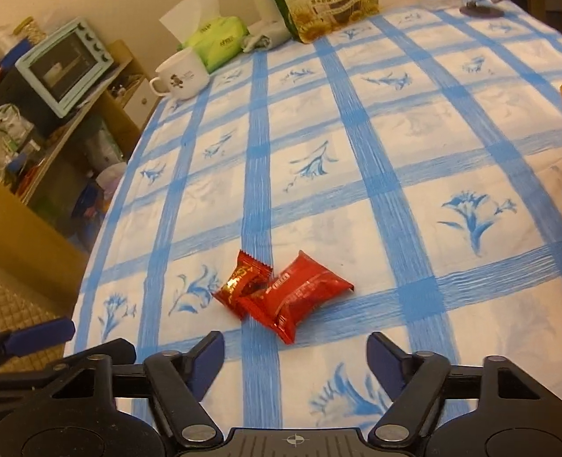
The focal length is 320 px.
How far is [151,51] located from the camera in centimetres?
122.3

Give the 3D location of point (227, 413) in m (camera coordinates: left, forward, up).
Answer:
(0.039, 0.206, -0.130)

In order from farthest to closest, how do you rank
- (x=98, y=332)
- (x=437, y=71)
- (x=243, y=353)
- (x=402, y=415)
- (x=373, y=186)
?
(x=437, y=71)
(x=98, y=332)
(x=373, y=186)
(x=243, y=353)
(x=402, y=415)

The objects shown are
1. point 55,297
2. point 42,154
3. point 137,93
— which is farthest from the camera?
point 137,93

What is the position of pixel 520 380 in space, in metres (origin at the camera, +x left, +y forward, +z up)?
(-0.062, 0.062, -0.038)

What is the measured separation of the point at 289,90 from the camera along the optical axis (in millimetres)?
445

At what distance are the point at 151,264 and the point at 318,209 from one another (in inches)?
7.46

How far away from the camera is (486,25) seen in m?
0.390

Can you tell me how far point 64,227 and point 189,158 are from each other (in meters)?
0.892

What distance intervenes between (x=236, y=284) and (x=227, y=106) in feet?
1.117

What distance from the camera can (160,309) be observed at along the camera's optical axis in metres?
0.295

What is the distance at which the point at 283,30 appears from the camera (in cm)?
56.3

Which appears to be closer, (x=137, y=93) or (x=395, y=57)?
(x=395, y=57)

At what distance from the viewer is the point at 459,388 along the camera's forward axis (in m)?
0.072

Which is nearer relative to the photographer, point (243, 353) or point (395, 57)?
point (243, 353)

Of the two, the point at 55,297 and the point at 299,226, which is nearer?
the point at 299,226

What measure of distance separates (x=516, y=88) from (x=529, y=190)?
16.4 centimetres

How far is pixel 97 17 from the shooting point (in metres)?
1.028

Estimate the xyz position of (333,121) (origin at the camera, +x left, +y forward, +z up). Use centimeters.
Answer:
(-5.8, 35.9, 12.2)

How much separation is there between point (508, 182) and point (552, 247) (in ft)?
0.225

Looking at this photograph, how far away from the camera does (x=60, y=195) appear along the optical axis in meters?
1.139

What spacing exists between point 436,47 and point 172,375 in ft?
1.638

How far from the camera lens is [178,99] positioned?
60.1cm
